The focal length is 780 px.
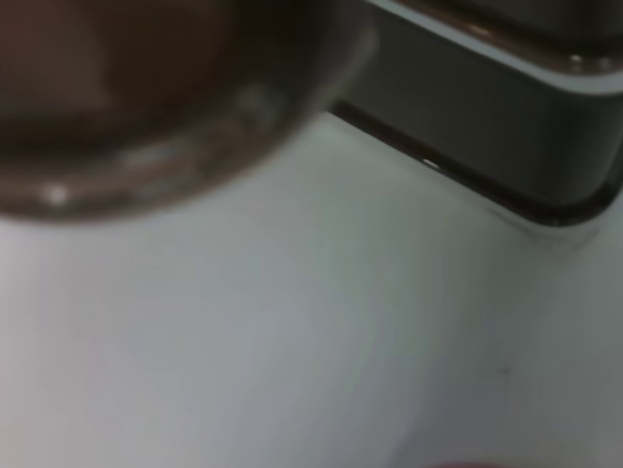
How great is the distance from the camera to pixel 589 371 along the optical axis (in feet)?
0.79

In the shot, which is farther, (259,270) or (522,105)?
(259,270)

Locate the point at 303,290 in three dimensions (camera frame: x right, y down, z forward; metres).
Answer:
(-0.003, 0.019, 0.257)

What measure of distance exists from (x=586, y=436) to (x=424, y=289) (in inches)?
2.56

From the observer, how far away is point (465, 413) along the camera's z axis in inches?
9.63

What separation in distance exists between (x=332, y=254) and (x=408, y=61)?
0.287ft

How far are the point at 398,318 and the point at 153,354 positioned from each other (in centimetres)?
8.2

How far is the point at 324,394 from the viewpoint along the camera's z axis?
25.1 centimetres

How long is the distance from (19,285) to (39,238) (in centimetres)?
1.8

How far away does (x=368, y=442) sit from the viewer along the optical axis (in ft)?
0.81

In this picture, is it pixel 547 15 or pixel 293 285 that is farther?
pixel 293 285

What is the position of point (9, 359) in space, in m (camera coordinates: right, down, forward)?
(-0.103, 0.043, 0.266)

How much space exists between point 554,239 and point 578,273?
1.3cm

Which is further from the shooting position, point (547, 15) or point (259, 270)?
point (259, 270)

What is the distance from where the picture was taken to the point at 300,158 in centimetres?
26.3

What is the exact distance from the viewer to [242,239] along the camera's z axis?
0.859ft

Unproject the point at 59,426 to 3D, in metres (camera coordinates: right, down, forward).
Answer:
(-0.084, 0.064, 0.261)

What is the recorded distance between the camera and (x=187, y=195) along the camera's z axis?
0.27 metres

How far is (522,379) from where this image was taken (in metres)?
0.24

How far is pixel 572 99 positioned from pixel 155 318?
0.16 meters

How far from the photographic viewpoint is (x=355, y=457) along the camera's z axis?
0.25 m
